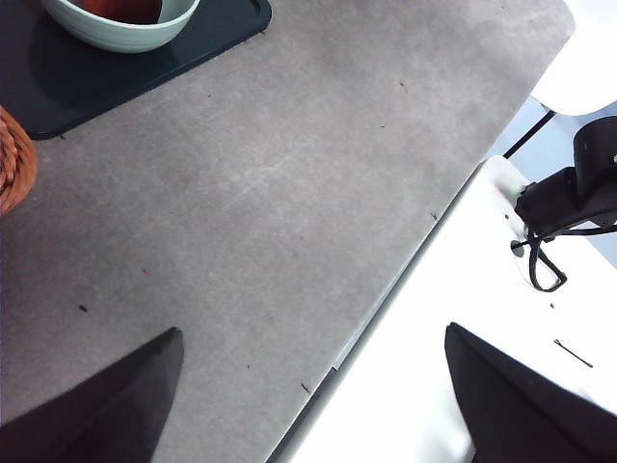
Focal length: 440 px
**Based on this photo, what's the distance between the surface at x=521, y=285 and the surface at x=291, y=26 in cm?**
Approximately 35.7 cm.

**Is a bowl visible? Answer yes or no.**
yes

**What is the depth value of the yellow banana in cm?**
There isn't a yellow banana in this view.

